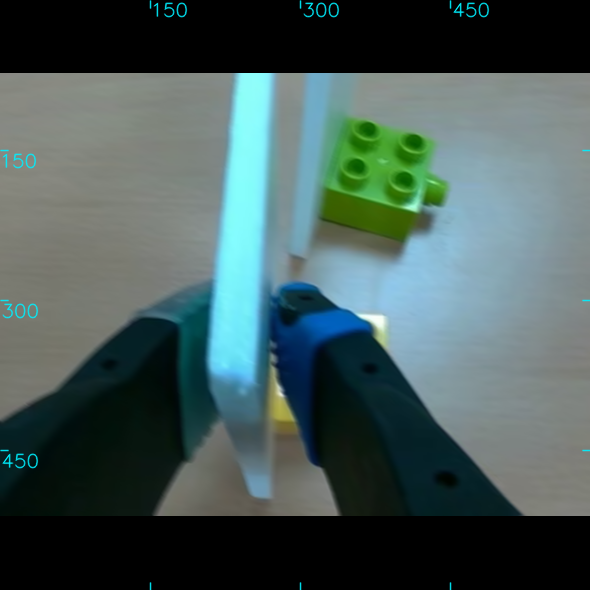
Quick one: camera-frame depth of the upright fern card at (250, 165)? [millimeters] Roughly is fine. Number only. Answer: 99
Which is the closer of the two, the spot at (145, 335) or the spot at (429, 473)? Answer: spot at (429, 473)
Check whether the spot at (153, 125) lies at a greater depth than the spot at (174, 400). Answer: Yes
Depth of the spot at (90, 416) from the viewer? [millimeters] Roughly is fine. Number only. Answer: 75
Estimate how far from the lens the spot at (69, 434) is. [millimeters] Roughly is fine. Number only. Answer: 71
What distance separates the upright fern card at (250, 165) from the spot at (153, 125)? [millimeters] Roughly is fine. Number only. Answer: 143
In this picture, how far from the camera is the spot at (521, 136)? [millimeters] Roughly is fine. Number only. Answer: 222
